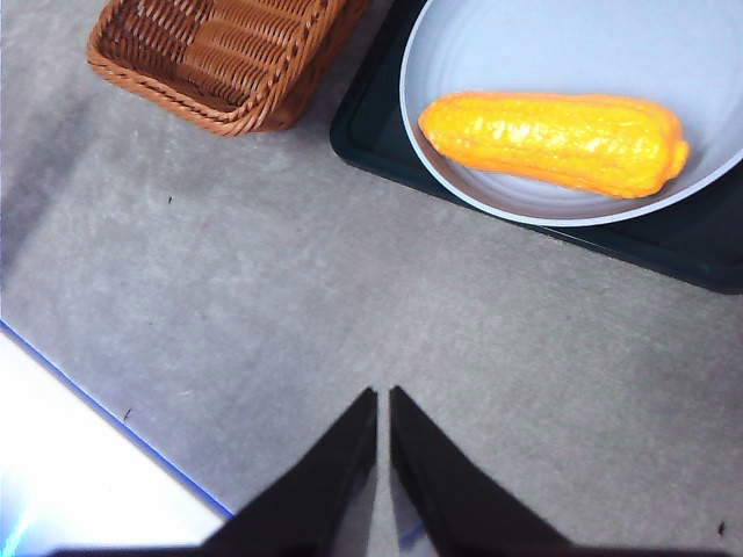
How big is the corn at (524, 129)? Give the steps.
Real size ≈ 13.4 cm
Endpoints: (422, 113), (687, 157)
Apparent size = √((687 - 422)² + (157 - 113)²) = 269 px
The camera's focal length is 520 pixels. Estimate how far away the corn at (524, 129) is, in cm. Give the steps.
Distance from the camera = focal length · real size / apparent size = 520 · 13.4 / 269 = 25.9 cm
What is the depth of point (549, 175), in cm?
26.5
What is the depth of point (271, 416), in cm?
32.3
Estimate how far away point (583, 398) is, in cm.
26.0
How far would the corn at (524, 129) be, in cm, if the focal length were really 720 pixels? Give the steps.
Distance from the camera = focal length · real size / apparent size = 720 · 13.4 / 269 = 35.9 cm
